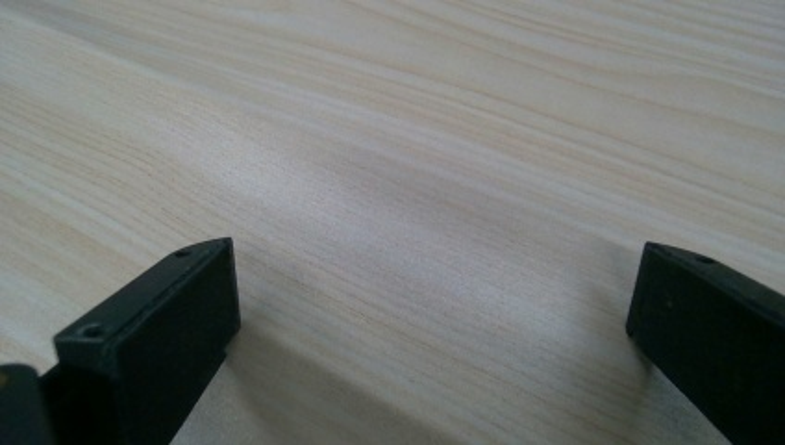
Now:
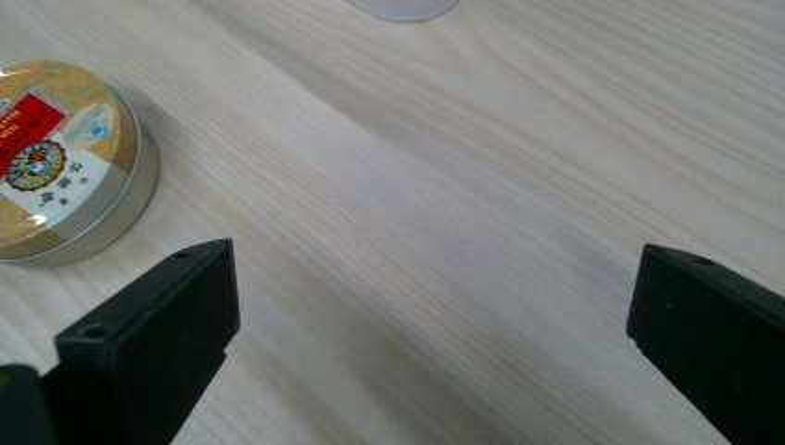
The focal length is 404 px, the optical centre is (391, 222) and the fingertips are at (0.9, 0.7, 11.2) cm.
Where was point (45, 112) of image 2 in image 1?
out of view
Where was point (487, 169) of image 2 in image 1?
[315, 93]
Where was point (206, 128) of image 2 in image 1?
out of view
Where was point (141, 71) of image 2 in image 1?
out of view
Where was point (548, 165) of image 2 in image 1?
[384, 79]
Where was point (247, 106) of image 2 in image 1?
[22, 76]
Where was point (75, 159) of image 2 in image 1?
out of view
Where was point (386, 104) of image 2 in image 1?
[194, 50]
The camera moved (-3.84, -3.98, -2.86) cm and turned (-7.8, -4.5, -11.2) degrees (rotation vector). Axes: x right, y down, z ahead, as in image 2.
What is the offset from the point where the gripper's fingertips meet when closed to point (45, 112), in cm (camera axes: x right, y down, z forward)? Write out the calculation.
Match in image 1: out of view, so can't triangulate
Estimated depth ≈ 13.3 cm
Right of the camera = (x − centre x) × depth ÷ focal length = (45 − 391) × 13.3 ÷ 404 = -11.4 cm
Down from the camera = (y − centre y) × depth ÷ focal length = (112 − 222) × 13.3 ÷ 404 = -3.6 cm
Offset = (right, down, depth) − fingertips = (-11.4, -3.6, 13.3) − (0.9, 0.7, 11.2) = (-12.3, -4.3, 2.1) cm
Would the fingertips close on that exact spot? no
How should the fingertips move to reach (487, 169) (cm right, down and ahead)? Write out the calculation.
Match in image 1: (315, 93)
Lens distortion: small
Without the rotation = (315, 93) rotated by (7.8, 4.5, 11.2) degrees = (377, 21)
Disparity in y = 21 − 169 = -148 px
Pixels from centre = 21 − 222 = -201 px
Depth = (focal length × move down − pixels from centre × move ahead) ÷ disparity = (404 × (-3.98) − (-201) × (-2.86)) ÷ (-148) = (-1607.92 − 574.86) ÷ (-148) = -2182.78 ÷ (-148) = 14.7 cm
Right of the camera = (x − centre x) × depth ÷ focal length = (487 − 391) × 14.7 ÷ 404 = 3.5 cm
Down from the camera = (y − centre y) × depth ÷ focal length = (169 − 222) × 14.7 ÷ 404 = -1.9 cm
Offset = (right, down, depth) − fingertips = (3.5, -1.9, 14.7) − (0.9, 0.7, 11.2) = (2.6, -2.6, 3.5) cm
Would the fingertips close on that exact spot? no
